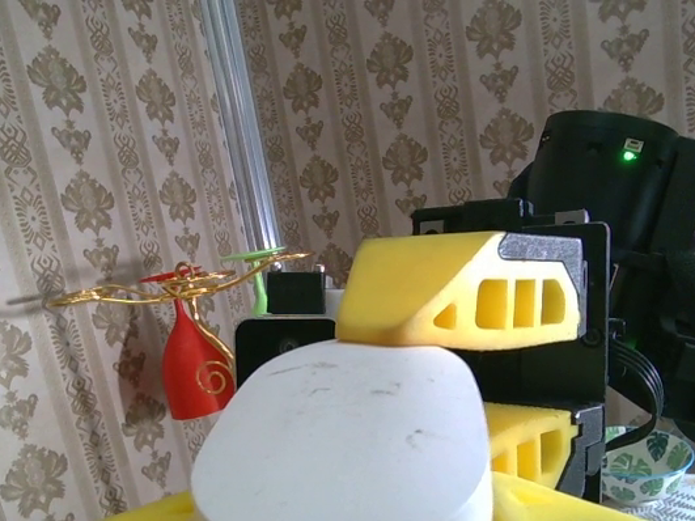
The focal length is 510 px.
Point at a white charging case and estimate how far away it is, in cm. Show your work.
Pixel: (340, 478)
Edges: (193, 484), (490, 484)
Apparent size = 490 − 193 = 297 px
Real size ≈ 3.6 cm
Distance = focal length × real size ÷ apparent size = 510 × 3.6 ÷ 297 = 6.2 cm
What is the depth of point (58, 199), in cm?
55.7
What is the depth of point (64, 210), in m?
0.563
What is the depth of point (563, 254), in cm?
12.5
